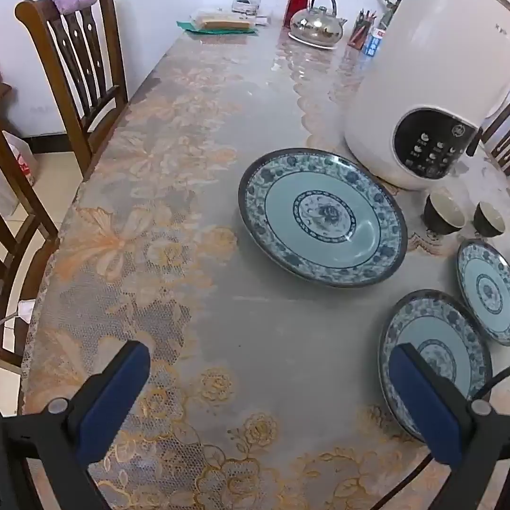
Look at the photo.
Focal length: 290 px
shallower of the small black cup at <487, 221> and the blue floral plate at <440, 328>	the blue floral plate
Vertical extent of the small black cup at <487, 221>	3cm
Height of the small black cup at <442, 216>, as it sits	3cm
